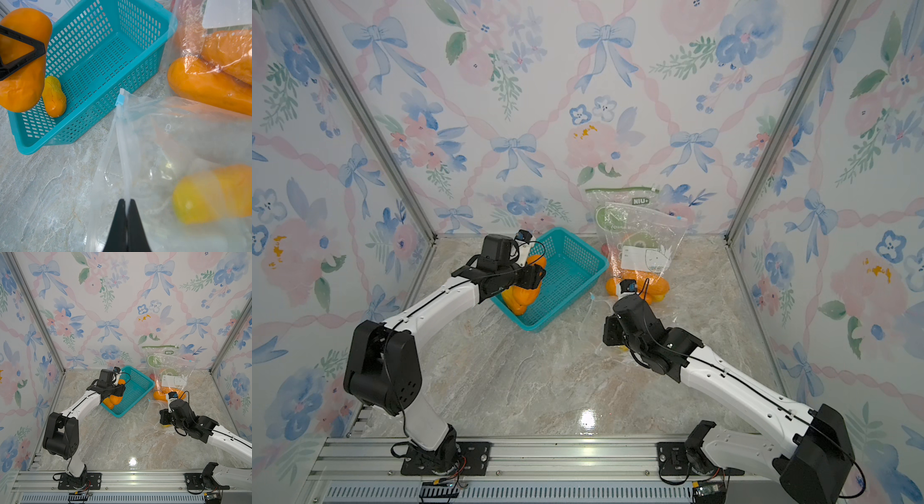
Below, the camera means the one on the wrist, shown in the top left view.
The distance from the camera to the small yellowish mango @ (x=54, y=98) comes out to 0.360 m.
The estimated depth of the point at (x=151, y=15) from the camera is 0.276 m.
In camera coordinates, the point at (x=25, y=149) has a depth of 0.250 m.
